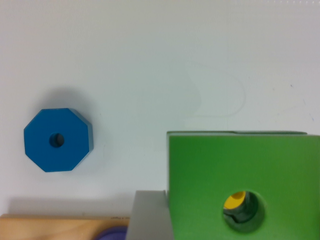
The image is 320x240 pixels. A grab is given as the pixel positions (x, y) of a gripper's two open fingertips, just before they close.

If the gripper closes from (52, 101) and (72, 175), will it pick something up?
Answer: Yes

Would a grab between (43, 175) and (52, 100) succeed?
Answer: Yes

